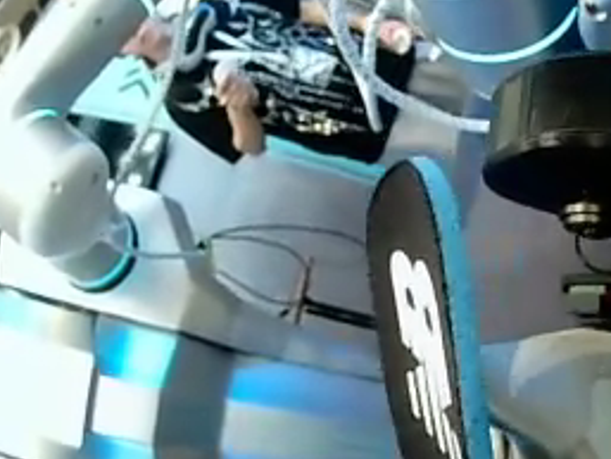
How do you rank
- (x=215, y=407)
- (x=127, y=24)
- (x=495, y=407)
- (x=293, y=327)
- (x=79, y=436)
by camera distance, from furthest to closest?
1. (x=293, y=327)
2. (x=215, y=407)
3. (x=79, y=436)
4. (x=127, y=24)
5. (x=495, y=407)

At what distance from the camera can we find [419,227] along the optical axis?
108 mm

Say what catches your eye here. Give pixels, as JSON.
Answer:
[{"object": "insole", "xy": [436, 405]}]

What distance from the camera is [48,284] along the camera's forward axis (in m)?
0.66

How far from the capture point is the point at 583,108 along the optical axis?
10.5 cm

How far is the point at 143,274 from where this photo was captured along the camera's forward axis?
699 millimetres

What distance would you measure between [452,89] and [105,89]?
1949 millimetres

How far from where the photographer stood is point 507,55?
0.28 metres

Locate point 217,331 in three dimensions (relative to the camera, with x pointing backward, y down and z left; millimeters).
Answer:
(-750, 148, 139)

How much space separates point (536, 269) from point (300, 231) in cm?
206.3

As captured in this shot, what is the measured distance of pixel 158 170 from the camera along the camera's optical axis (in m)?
2.36

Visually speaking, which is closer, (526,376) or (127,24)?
(526,376)

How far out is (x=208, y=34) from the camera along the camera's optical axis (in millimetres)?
1274

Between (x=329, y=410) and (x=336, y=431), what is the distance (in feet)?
0.12

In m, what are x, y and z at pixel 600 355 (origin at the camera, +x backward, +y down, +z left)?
(-0.110, 0.032, -0.076)

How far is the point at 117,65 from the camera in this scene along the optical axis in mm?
2548

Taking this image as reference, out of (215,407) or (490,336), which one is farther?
(215,407)

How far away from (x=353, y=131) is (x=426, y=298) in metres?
1.22
